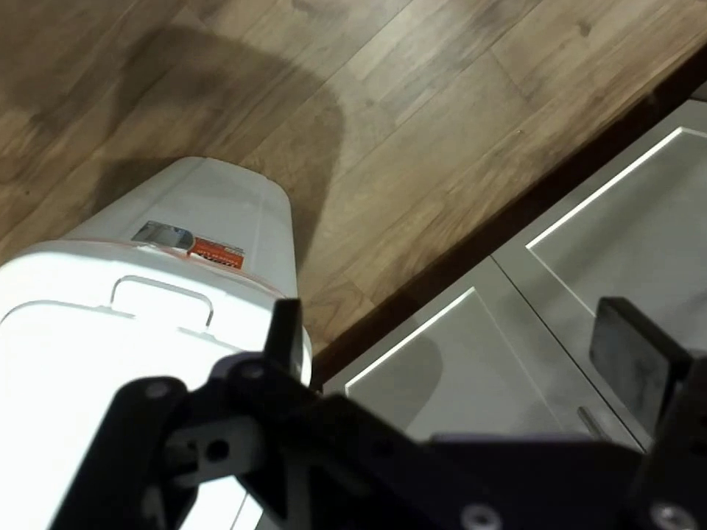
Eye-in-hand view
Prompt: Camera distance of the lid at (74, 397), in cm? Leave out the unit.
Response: 51.1

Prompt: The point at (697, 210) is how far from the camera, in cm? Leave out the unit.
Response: 70.8

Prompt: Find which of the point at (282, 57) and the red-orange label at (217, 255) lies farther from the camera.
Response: point at (282, 57)

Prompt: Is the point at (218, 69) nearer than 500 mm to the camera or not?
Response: no

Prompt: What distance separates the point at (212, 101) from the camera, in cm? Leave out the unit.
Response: 97.0

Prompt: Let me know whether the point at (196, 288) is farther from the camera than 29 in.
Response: no

